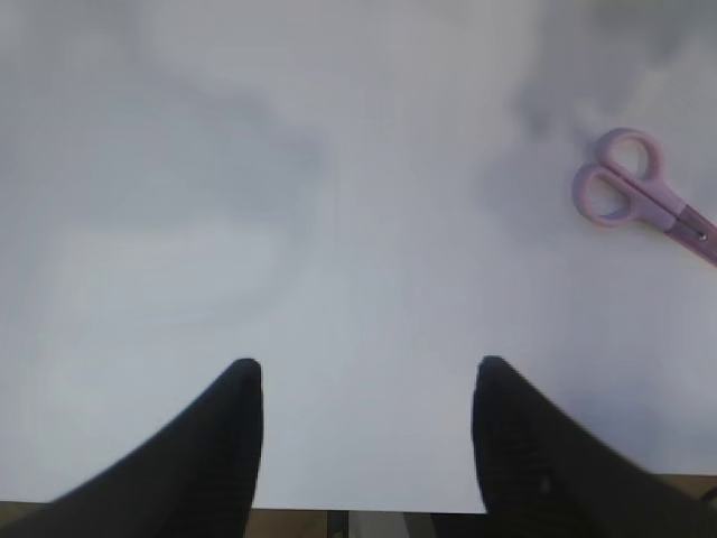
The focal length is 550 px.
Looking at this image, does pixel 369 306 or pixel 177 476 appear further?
pixel 369 306

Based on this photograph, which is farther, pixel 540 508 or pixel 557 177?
pixel 557 177

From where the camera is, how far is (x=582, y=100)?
0.966ft

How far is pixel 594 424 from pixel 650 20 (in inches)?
8.64

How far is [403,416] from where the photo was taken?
0.984 feet

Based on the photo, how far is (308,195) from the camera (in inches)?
11.35

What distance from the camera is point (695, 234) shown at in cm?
29.8

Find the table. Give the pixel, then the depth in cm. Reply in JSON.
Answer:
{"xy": [336, 224], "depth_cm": 29.0}

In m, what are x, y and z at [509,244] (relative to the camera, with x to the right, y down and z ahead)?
(0.081, -0.003, 0.297)

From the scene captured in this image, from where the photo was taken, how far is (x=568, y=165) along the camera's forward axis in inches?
11.67

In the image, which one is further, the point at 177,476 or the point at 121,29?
the point at 121,29

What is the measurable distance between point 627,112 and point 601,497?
0.274 m

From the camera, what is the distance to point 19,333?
283 mm

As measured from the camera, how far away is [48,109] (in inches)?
10.91

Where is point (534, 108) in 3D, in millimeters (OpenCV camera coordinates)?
(93, -76, 293)

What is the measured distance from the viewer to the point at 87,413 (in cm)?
28.8

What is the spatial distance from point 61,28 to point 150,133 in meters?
0.066

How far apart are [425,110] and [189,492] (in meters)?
0.248
